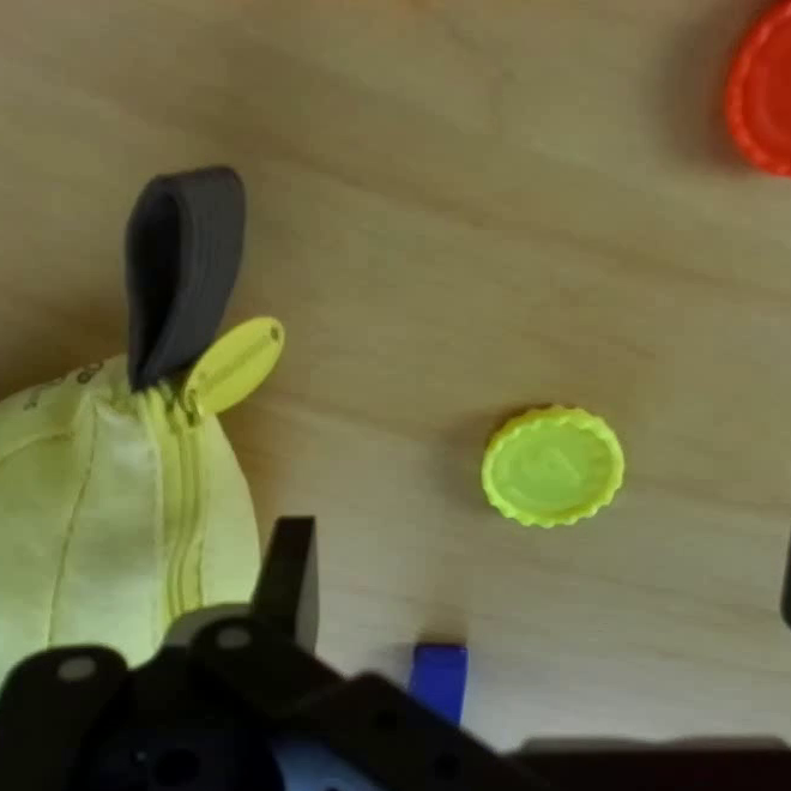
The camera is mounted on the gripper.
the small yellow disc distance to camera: 20.1 centimetres
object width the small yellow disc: 3.2 centimetres
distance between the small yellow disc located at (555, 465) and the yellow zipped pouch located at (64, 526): 10.6 centimetres
